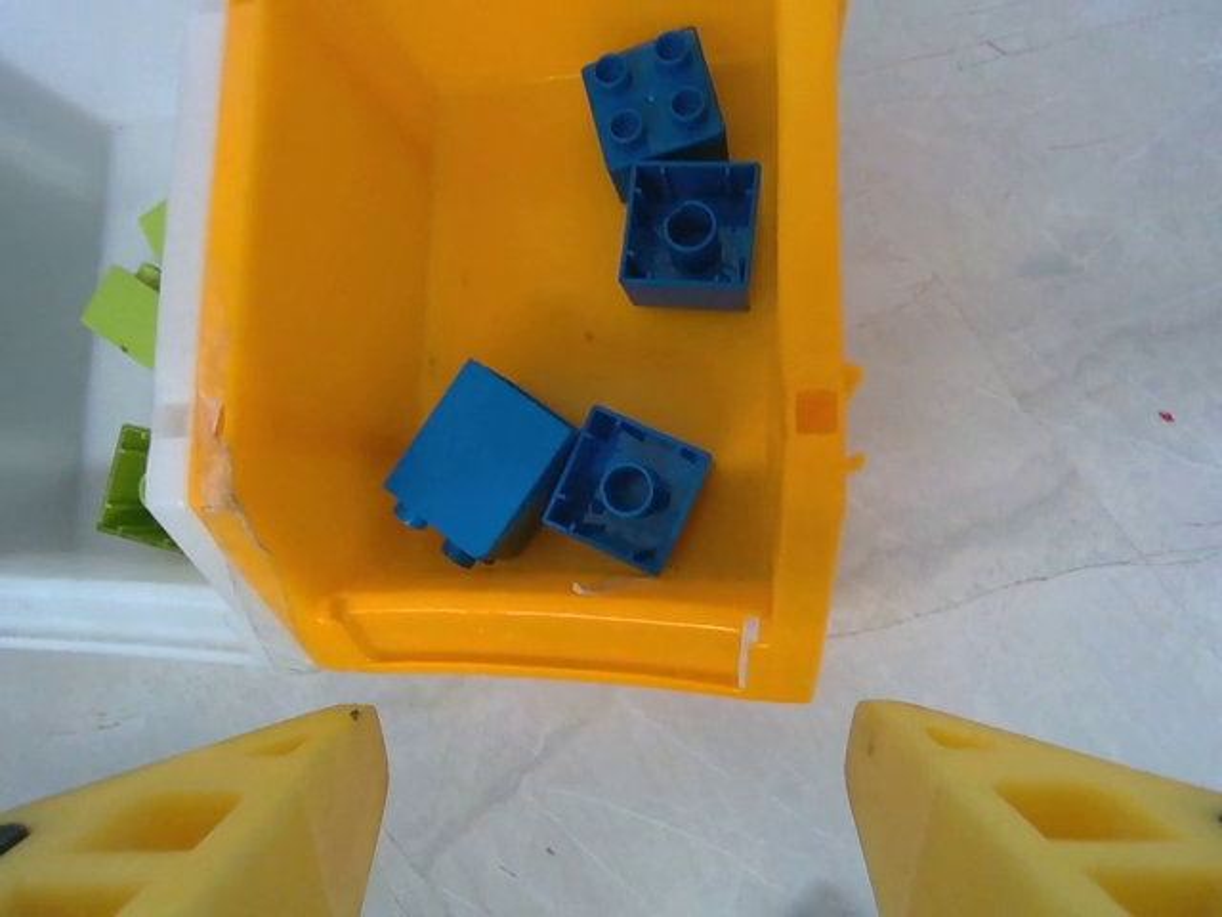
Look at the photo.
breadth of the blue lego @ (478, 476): 35mm.
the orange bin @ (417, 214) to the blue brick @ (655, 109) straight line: 73mm.
